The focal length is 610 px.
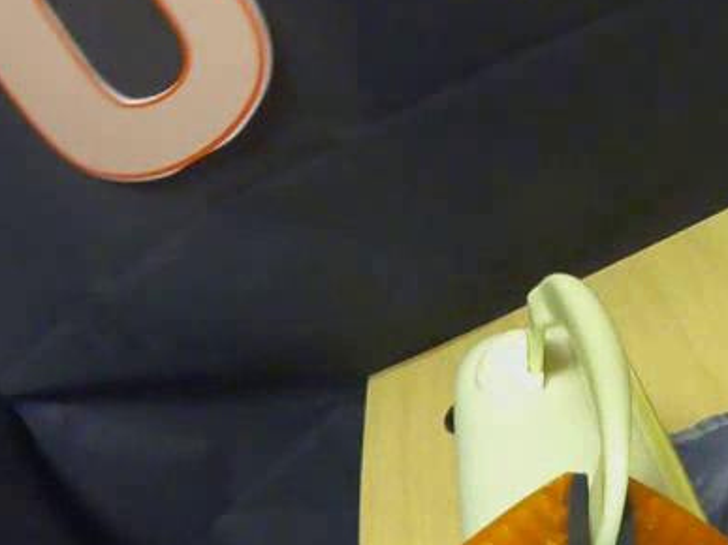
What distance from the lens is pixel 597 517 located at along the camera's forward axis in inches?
4.47

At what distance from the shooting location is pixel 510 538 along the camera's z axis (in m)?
0.11

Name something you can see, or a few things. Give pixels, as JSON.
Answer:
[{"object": "pale yellow-green suitcase", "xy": [523, 427]}]

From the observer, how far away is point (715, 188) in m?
0.46

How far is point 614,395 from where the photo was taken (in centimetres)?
13.1

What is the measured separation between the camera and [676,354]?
0.39m
